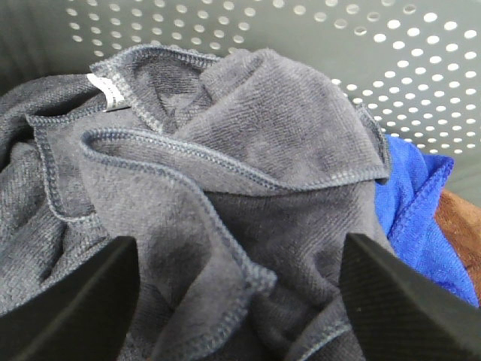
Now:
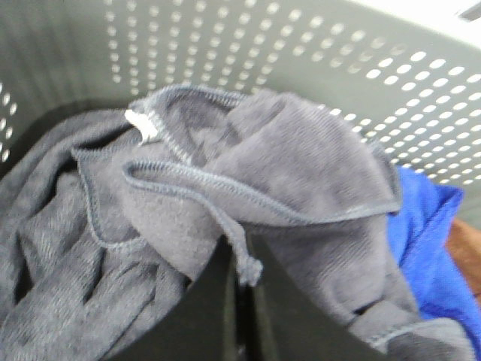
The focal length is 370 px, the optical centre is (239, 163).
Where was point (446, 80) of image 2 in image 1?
[438, 38]
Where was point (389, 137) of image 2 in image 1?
[376, 104]
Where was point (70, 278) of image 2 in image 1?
[24, 256]
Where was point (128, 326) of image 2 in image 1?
hidden
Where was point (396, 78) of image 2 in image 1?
[385, 35]
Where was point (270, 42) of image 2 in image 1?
out of view
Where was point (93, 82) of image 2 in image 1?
[52, 42]
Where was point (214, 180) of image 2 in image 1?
[185, 148]
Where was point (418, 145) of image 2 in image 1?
[408, 112]
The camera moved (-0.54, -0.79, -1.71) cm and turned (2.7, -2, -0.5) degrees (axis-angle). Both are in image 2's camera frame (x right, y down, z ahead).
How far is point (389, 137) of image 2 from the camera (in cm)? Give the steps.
Match in image 1: (376, 104)
Lens distortion: small
With the camera's turn undone = (376, 104) rotated by (-2.7, 2, 0.5) degrees = (390, 122)
Disparity in y = 122 - 137 = -15 px
Pixels from centre = 122 - 163 = -41 px
Depth = (focal length * move down - pixels from centre * move ahead) / disparity = (370 * (-0.79) - (-41) * (-1.71)) / (-15) = (-292.3 - 70.11) / (-15) = -362.41 / (-15) = 24.2 cm
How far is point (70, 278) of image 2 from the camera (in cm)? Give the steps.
Match in image 1: (24, 256)
Lens distortion: small
With the camera's turn undone = (24, 256) rotated by (-2.7, 2, 0.5) degrees = (37, 271)
Disparity in x = 37 - 70 = -33 px
Pixels from centre = 37 - 239 = -202 px
Depth = (focal length * move right - pixels from centre * move ahead) / disparity = (370 * (-0.54) - (-202) * (-1.71)) / (-33) = (-199.8 - 345.42) / (-33) = -545.22 / (-33) = 16.5 cm
